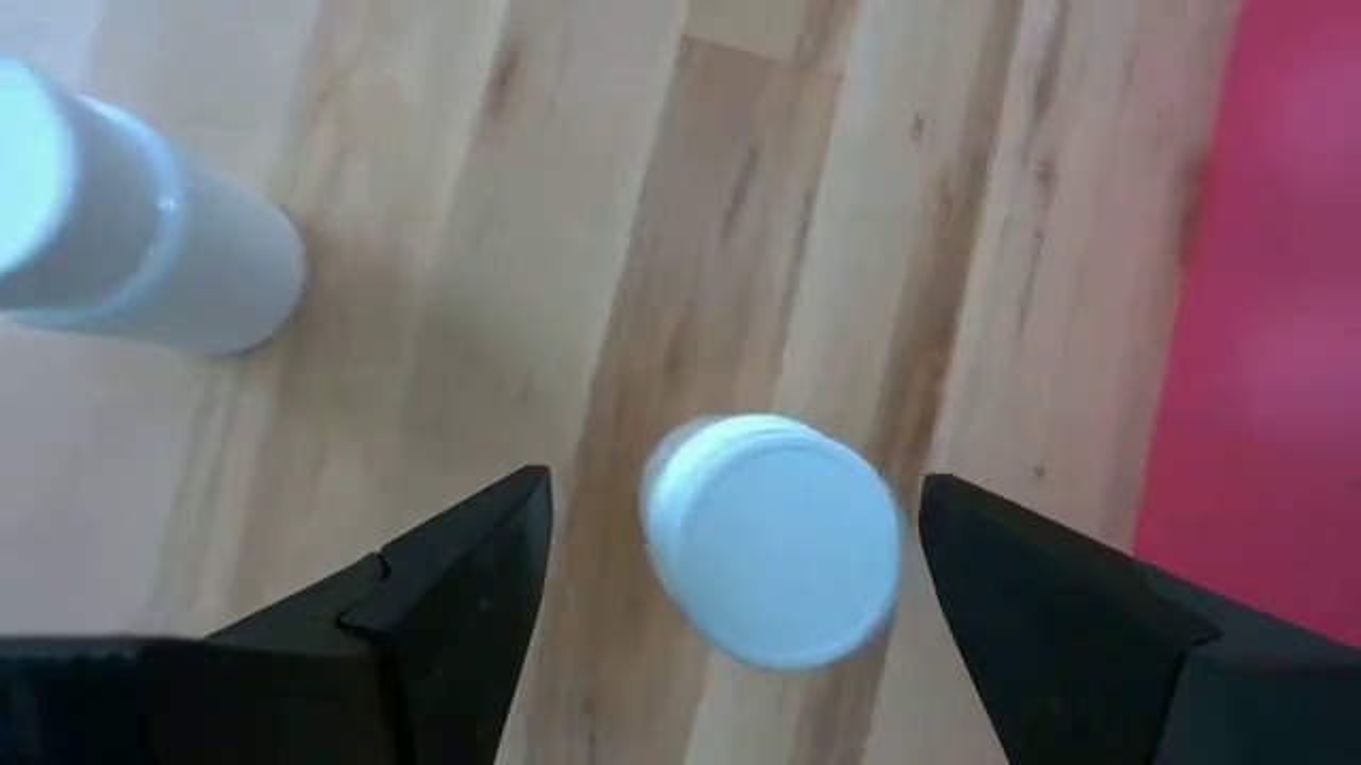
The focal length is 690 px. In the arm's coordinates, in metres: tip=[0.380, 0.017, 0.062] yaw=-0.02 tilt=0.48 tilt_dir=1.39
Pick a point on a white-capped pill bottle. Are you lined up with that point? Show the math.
White-capped pill bottle: at (770, 538)
Going straight down, the gripper lands at: (749, 507)
Offset right in the picture ≈ 0.002 m
Offset up in the picture ≈ -0.004 m
Picture right, in the arm's axes = (cos(yaw), sin(yaw)) = (cos(-0.02), sin(-0.02)) = (1.000, -0.020)
Picture up, in the arm's axes = (-sin(yaw), cos(yaw)) = (0.020, 1.000)
Move = offset right * picture right + offset up * picture up = 0.002 * (1.000, -0.020) + (-0.004) * (0.020, 1.000) = (0.002, -0.004) m
Target = tip + move = (0.380, 0.017) + (0.002, -0.004) = (0.382, 0.013) m
Length of the move = sqrt(0.002^2 + (-0.004)^2) = 0.004 m
Lined up (within 0.02 m)? 0.004 < 0.02, so yes
